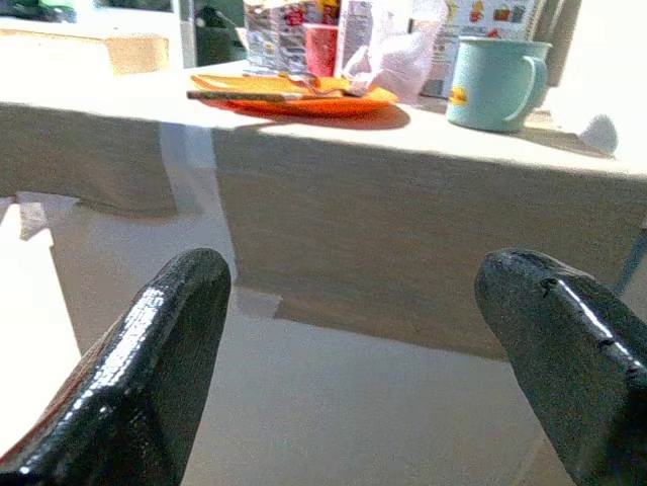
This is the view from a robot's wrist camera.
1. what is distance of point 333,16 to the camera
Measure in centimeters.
69 centimeters
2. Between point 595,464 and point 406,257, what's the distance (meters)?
0.29 meters
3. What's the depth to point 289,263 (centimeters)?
38 centimeters
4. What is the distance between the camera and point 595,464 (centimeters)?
7 centimeters
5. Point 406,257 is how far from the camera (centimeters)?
35 centimeters
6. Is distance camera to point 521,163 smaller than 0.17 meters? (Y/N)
N
